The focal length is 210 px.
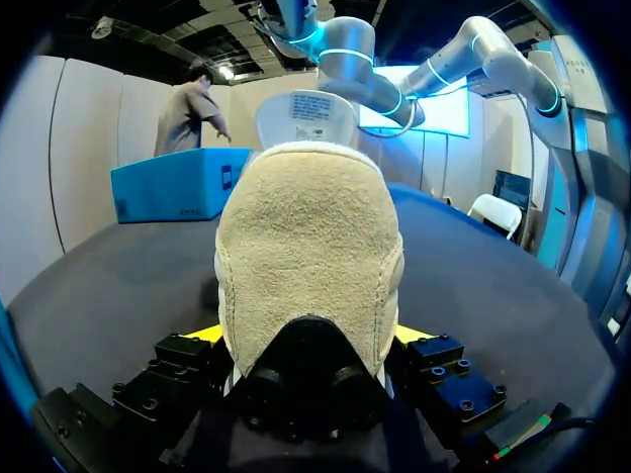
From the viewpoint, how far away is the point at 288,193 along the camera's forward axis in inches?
2.88

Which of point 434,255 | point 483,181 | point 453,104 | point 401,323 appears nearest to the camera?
point 401,323

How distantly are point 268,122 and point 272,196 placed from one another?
110 millimetres

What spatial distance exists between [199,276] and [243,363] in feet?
0.529

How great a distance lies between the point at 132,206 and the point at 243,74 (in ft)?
14.443

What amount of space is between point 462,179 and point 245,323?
2608 mm

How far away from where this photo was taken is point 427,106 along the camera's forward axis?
141.6 centimetres

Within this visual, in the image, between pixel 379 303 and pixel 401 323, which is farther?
pixel 401 323

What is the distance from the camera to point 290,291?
2.92 inches

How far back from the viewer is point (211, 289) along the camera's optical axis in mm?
184

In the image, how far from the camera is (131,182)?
333 millimetres

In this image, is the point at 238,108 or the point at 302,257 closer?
the point at 302,257

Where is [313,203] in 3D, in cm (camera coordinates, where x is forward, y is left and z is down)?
(7.4, 0.1, -1.1)

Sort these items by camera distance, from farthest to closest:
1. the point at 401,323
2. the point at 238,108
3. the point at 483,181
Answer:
the point at 238,108 > the point at 483,181 > the point at 401,323

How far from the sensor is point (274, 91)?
210.3cm

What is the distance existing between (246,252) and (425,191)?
2359 mm

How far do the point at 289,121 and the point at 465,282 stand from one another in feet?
0.801

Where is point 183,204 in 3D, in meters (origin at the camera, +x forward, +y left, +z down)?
(0.362, 0.260, -0.065)

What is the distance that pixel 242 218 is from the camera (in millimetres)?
75

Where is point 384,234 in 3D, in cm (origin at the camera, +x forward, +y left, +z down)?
(8.0, -2.7, -0.1)

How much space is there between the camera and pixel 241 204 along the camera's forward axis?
0.075m

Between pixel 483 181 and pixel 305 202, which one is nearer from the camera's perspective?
pixel 305 202

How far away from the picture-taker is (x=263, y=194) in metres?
0.074
